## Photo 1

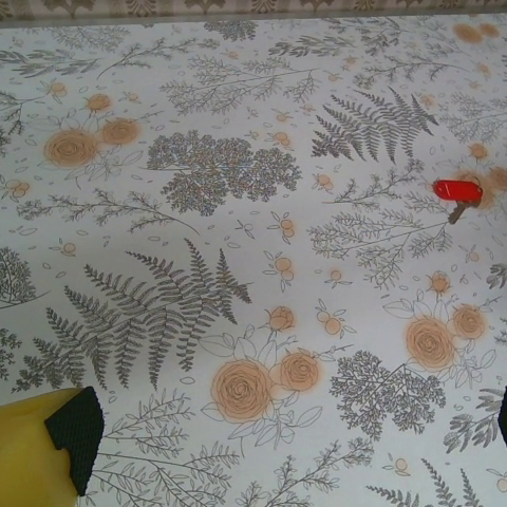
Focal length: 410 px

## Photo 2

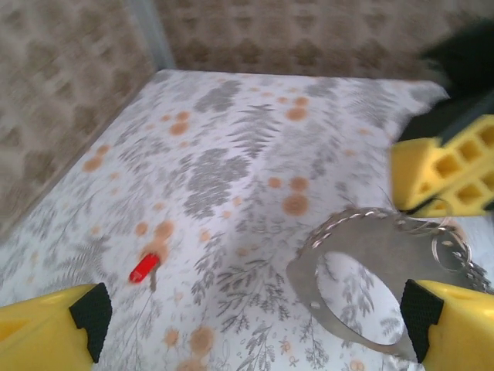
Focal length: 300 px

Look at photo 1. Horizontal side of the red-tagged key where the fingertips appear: left
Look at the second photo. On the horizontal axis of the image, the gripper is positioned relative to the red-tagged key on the right.
